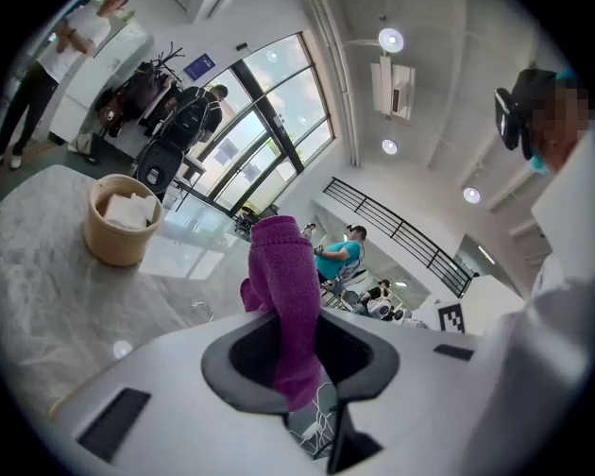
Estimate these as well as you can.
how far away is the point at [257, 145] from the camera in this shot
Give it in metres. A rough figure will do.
Roughly 3.1 m from the viewpoint.
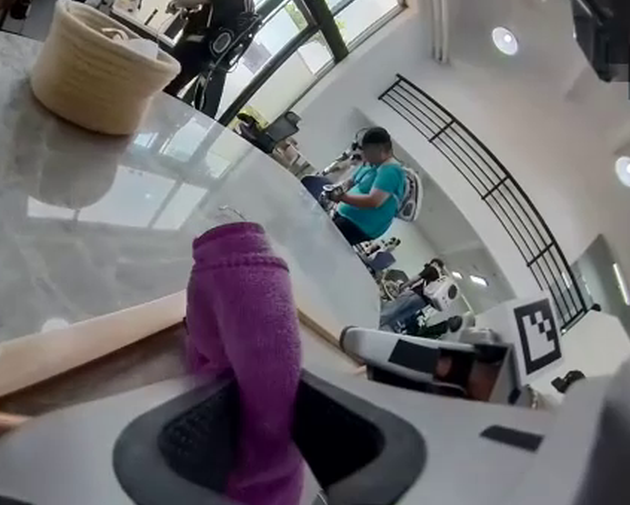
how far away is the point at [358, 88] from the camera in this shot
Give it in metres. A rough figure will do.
Roughly 4.2 m from the viewpoint.
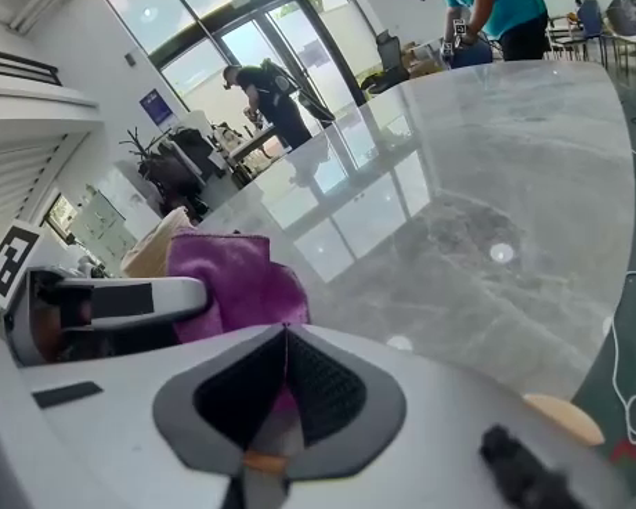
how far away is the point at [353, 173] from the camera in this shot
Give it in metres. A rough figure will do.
Roughly 0.3 m from the viewpoint.
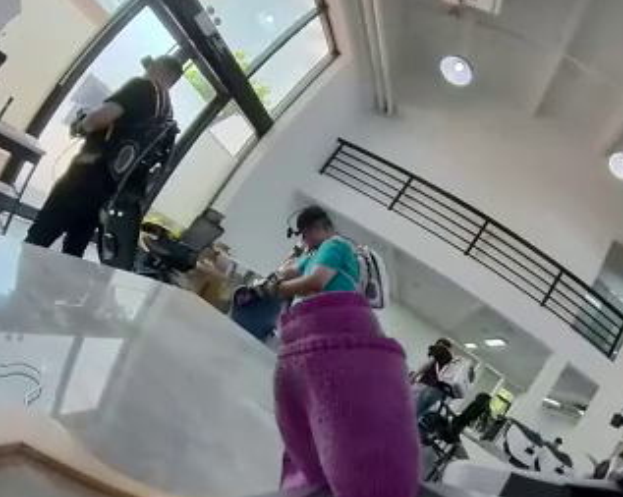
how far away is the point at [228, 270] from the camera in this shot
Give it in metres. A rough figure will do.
Roughly 4.3 m from the viewpoint.
